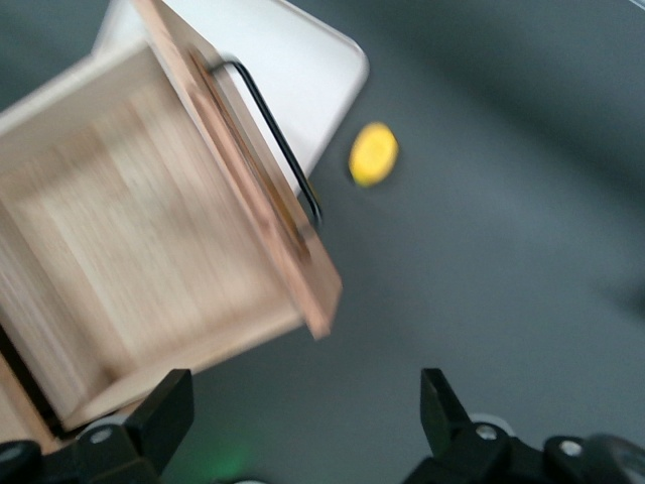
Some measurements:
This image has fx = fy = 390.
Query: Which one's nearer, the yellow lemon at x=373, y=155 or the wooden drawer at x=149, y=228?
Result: It's the wooden drawer.
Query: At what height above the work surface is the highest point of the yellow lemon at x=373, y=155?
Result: Its top is 3.8 cm up.
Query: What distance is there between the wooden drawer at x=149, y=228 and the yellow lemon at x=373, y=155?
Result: Roughly 31.0 cm.
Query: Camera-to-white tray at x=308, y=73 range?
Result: That's 56.4 cm.
